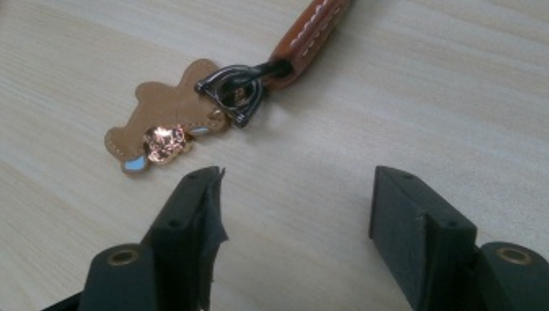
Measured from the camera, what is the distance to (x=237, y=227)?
0.127 m

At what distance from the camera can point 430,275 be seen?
0.232 feet

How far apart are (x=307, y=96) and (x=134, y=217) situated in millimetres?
82

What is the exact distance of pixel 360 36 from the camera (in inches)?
5.43

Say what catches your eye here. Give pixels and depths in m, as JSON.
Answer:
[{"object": "bear-charm strap", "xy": [189, 121], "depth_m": 0.140}]

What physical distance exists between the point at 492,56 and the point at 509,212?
54mm

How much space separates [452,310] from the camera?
0.238 ft

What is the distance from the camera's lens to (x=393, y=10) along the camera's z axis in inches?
5.43

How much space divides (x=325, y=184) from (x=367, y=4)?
74mm

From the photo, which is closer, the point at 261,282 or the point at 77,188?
the point at 261,282

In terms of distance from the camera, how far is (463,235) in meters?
0.068

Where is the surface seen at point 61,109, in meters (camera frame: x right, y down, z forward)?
(-0.100, -0.021, 0.163)

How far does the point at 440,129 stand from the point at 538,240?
4.3 centimetres

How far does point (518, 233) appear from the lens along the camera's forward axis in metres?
0.105

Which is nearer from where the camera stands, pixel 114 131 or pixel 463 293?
pixel 463 293

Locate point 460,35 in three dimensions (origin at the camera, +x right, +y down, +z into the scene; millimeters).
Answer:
(66, -43, 129)

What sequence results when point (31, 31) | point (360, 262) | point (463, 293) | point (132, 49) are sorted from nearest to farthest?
1. point (463, 293)
2. point (360, 262)
3. point (132, 49)
4. point (31, 31)

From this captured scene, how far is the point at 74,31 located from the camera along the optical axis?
0.176m
